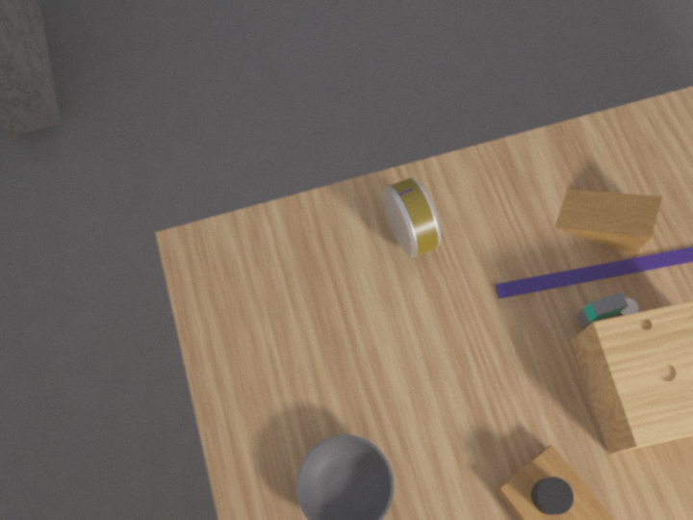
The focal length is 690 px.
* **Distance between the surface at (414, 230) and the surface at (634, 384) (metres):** 0.266
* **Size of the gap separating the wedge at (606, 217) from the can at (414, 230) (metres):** 0.149
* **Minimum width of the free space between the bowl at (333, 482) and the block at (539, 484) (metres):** 0.106
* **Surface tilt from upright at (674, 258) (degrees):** 89
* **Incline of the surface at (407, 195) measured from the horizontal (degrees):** 13
